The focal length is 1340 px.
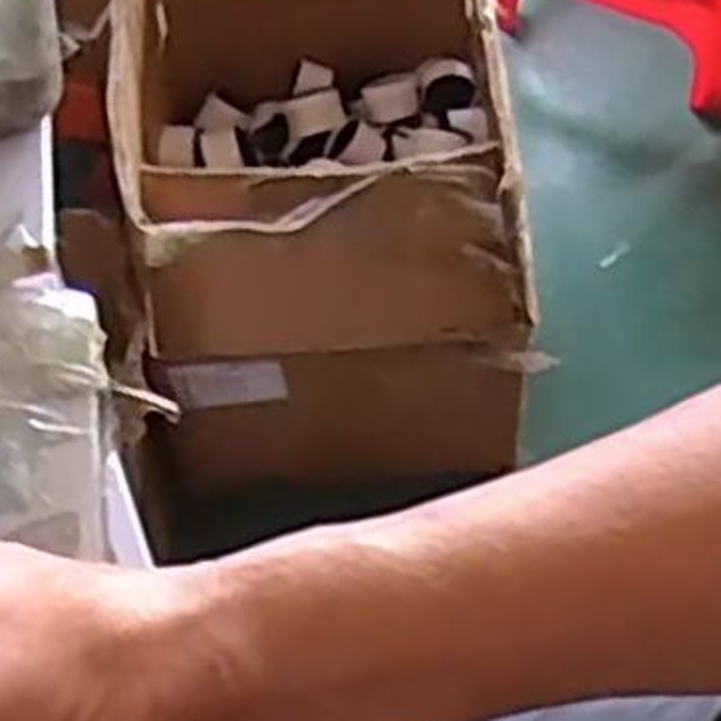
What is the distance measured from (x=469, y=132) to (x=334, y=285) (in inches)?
11.94

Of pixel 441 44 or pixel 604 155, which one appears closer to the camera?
pixel 441 44

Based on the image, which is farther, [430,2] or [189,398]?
[430,2]

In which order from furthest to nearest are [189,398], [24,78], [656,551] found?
[189,398], [24,78], [656,551]

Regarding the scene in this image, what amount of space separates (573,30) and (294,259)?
0.692 metres

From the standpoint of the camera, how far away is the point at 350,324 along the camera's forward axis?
1.109 meters

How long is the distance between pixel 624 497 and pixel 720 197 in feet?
3.925

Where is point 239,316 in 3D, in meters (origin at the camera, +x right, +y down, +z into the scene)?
(-0.099, -0.036, 1.096)

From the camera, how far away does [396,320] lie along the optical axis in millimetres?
1106

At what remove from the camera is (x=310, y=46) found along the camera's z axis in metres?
1.368

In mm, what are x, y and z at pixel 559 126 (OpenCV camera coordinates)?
(240, -283, 1619)

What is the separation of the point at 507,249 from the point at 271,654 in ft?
2.378

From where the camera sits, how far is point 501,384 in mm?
1138

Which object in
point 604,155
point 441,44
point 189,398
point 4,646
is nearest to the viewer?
point 4,646

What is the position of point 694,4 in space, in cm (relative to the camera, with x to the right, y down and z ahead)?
(37.2, -39.6, 149.5)

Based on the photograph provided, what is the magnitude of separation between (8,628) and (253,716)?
6.2 centimetres

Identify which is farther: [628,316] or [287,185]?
[628,316]

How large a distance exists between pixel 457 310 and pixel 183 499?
327mm

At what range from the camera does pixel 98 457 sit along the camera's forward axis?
17.54 inches

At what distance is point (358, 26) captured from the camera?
135.9 centimetres

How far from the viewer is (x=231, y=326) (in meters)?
1.100

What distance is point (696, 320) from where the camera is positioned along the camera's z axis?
140.6cm

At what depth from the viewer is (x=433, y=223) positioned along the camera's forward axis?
104.9 cm
